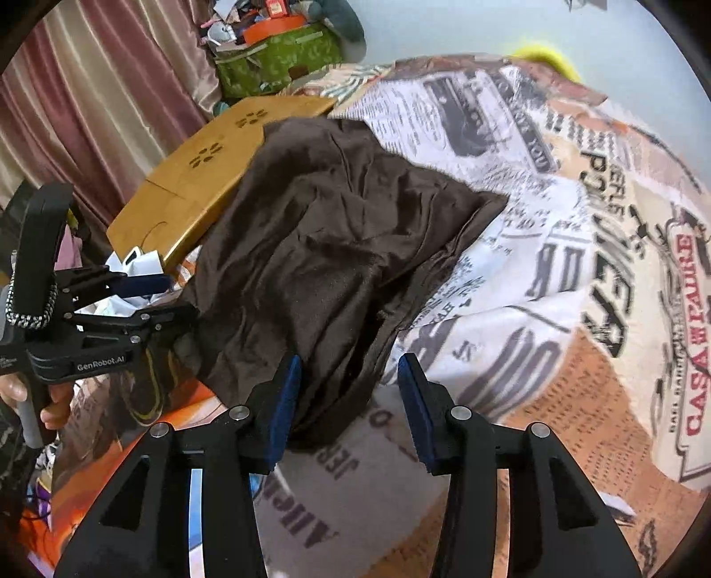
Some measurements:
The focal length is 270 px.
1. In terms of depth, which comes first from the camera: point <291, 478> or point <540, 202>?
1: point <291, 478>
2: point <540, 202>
1
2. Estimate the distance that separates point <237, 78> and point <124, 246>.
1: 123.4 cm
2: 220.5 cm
1
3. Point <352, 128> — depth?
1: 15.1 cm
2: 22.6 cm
2
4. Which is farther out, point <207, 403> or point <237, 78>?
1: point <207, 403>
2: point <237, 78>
2
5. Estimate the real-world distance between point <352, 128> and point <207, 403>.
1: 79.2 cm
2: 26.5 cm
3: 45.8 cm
2
